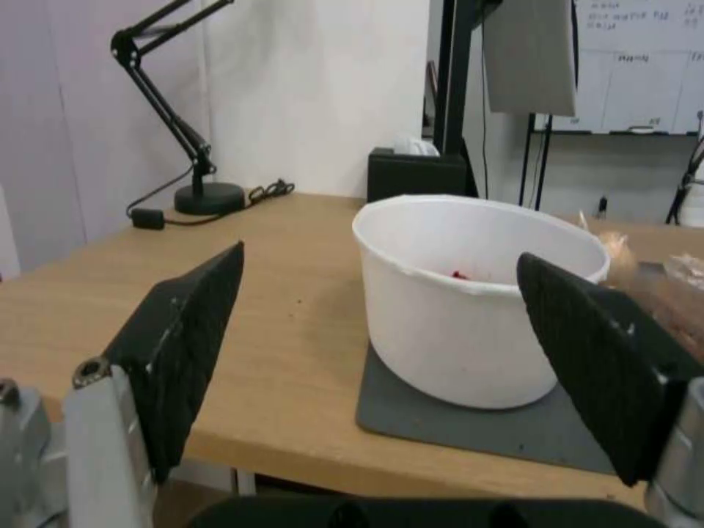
Of the spot at (246, 345) and the bowl @ (470, 292), the more distant from the viewpoint is the spot at (246, 345).
A string stretched from the bowl @ (470, 292) to the spot at (587, 105) would measure 2.997m.
Looking at the spot at (73, 414) and the spot at (616, 96), the camera sits closer to the spot at (73, 414).
The depth of the spot at (573, 182) is 2.898m.
The picture puts the spot at (631, 314) at a depth of 0.086m.
